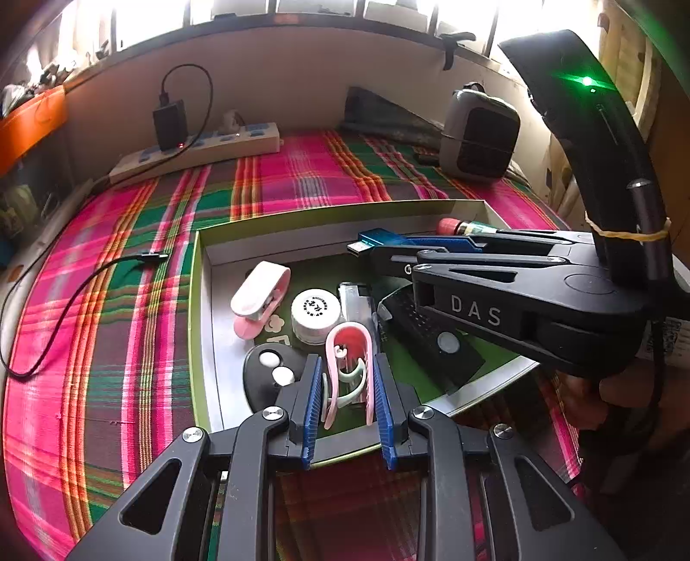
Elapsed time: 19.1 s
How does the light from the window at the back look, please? Very bright and overexposed
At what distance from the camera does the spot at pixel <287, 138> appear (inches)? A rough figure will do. It's roughly 14 in from the lens.
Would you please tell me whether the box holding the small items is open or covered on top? Open on top
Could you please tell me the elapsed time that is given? 19.1 s
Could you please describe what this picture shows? A dark gripper with blue-lined jaws is at a pink clip-like item over a green-edged tray of small objects on a colourful plaid cloth, while another gripper marked DAS reaches in from the right.
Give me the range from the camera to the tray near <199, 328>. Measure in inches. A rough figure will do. Around 5 in.
